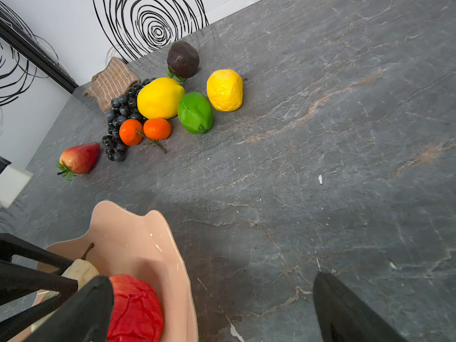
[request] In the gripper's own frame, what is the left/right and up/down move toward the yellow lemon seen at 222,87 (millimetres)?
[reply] In the gripper's own frame, pointing the fingers straight at the yellow lemon seen at 222,87 calls for a shift of 18 millimetres right and 25 millimetres up.
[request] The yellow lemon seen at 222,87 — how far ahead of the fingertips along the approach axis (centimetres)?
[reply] That'd be 25.1 centimetres.
